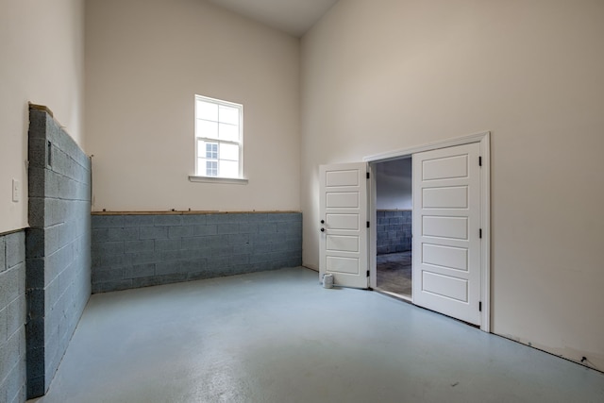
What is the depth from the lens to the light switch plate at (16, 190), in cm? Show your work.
Edges: (16, 179), (16, 202)
Real size across the view: about 13.5 cm
Size in pixels = 202 - 179 = 23 px
Focal length: about 270 px
Depth = focal length * real size / size in pixels = 270 * 13.5 / 23 = 158.5 cm
